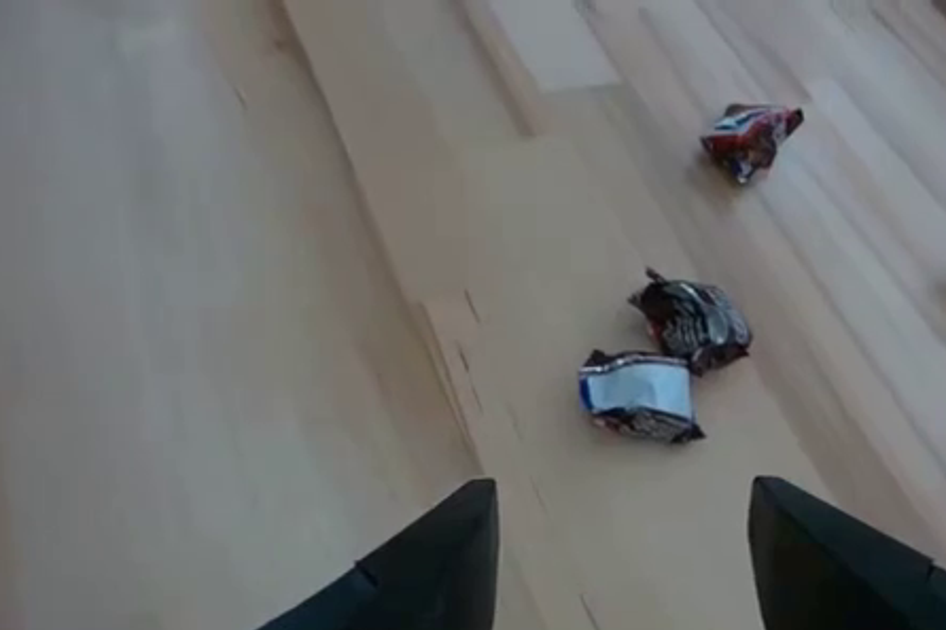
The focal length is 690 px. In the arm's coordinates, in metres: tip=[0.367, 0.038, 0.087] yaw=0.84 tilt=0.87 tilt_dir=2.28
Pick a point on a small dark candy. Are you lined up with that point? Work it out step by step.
Small dark candy: at (698, 329)
Going straight down, the gripper lands at: (524, 618)
Gap right in the picture: about 0.055 m
Gap up in the picture: about 0.091 m
Picture right, in the arm's axes = (cos(yaw), sin(yaw)) = (cos(0.84), sin(0.84)) = (0.667, 0.745)
Picture up, in the arm's axes = (-sin(yaw), cos(yaw)) = (-0.745, 0.667)
Move = gap right * picture right + gap up * picture up = 0.055 * (0.667, 0.745) + 0.091 * (-0.745, 0.667) = (-0.031, 0.102) m
Goal = tip + move = (0.367, 0.038) + (-0.031, 0.102) = (0.336, 0.140) m
Distance to move = sqrt((-0.031)^2 + 0.102^2) = 0.107 m
Lined up (within 0.02 m)? 0.107 >= 0.02, so no
